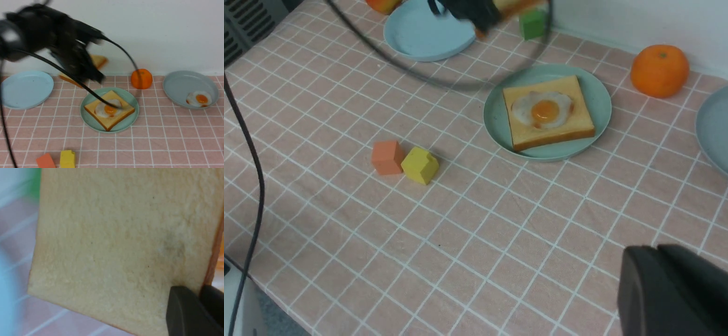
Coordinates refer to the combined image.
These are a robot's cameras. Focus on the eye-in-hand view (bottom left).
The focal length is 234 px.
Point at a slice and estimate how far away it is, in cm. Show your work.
Location: (124, 227)
Opposite edges: (37, 225), (219, 245)
Span in the image = √((219 − 37)² + (245 − 225)²) = 183 px
Physical span ≈ 9.3 cm
Distance from the camera = focal length × physical span / span in the image = 234 × 9.3 / 183 = 11.9 cm
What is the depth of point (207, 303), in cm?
10.2
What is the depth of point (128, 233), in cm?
11.8
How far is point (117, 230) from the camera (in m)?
0.120
